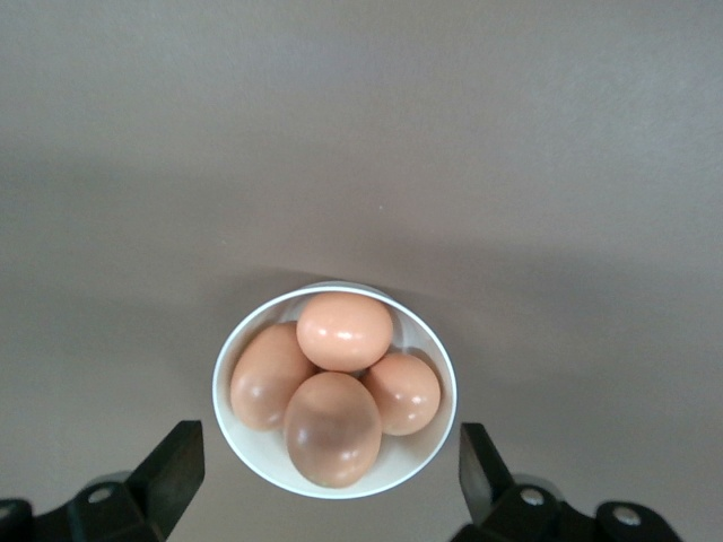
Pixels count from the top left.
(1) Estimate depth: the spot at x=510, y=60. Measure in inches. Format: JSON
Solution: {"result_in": 8.4}
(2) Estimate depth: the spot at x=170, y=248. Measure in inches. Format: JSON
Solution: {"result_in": 9.5}
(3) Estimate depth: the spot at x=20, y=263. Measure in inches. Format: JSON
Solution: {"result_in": 9.6}
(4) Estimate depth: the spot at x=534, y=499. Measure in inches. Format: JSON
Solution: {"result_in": 4.0}
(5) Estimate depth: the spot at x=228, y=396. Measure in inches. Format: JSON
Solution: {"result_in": 8.6}
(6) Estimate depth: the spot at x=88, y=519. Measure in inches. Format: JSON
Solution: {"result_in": 3.8}
